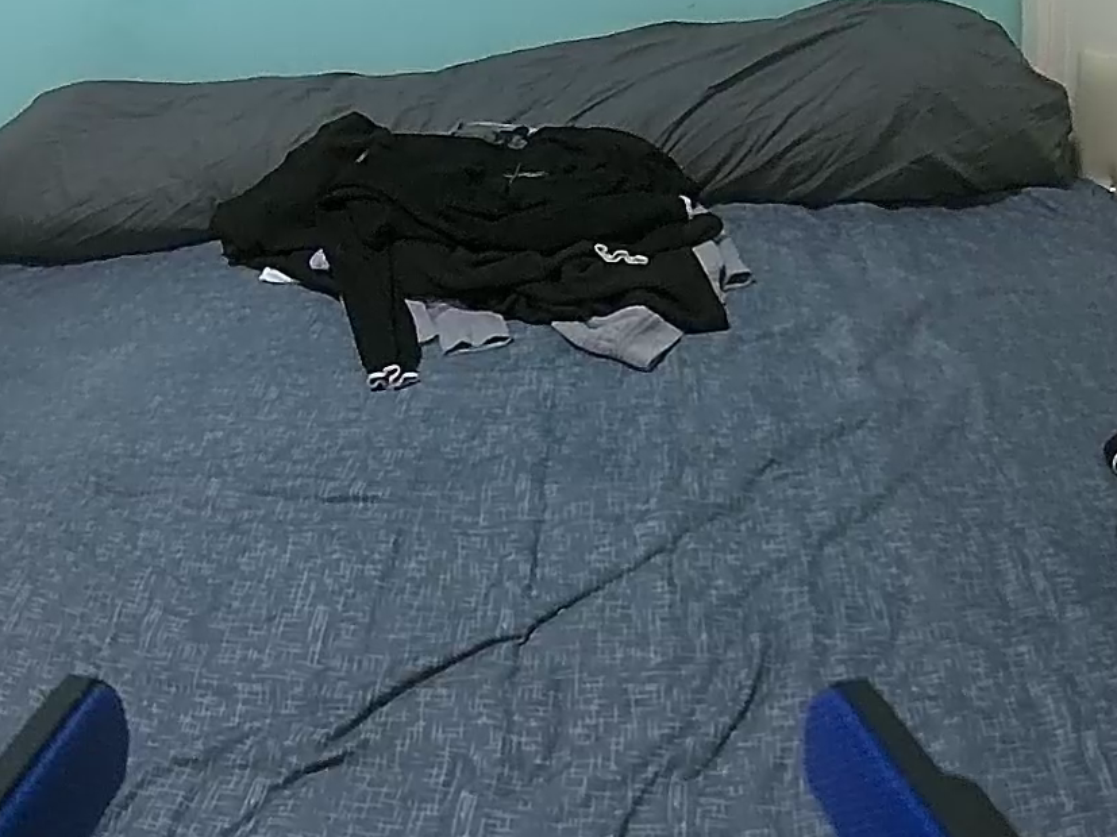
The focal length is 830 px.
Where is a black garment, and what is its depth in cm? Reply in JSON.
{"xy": [562, 220], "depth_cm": 94.5}
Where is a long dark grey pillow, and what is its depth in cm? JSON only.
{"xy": [847, 99], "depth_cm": 98.4}
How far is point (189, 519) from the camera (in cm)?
70.7
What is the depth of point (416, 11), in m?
1.265
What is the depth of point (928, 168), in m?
0.973
